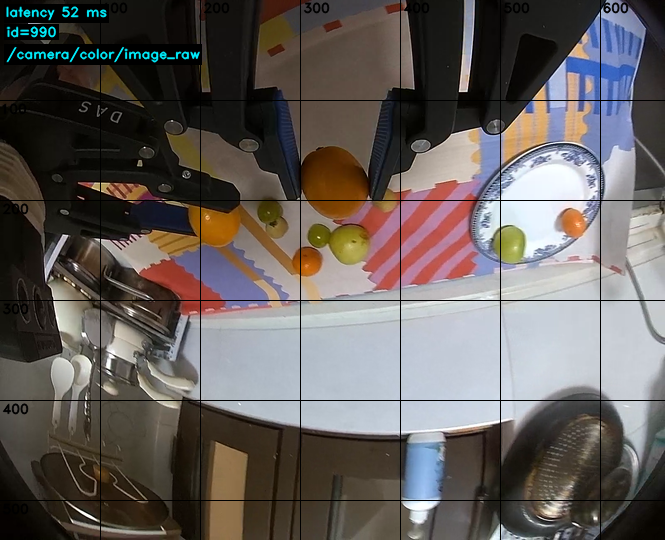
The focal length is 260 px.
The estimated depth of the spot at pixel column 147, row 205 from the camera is 129mm.
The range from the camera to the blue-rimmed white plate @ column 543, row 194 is 232mm.
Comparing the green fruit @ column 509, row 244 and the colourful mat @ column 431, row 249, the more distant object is the colourful mat.
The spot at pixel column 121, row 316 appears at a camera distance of 414mm.
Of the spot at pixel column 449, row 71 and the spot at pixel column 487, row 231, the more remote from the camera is the spot at pixel column 487, row 231.
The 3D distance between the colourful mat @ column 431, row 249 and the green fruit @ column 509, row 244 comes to 113mm.
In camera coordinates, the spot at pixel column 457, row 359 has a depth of 328mm.
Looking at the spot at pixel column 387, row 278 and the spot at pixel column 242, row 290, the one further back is the spot at pixel column 242, row 290.
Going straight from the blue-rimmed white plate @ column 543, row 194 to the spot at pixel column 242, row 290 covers 540mm.
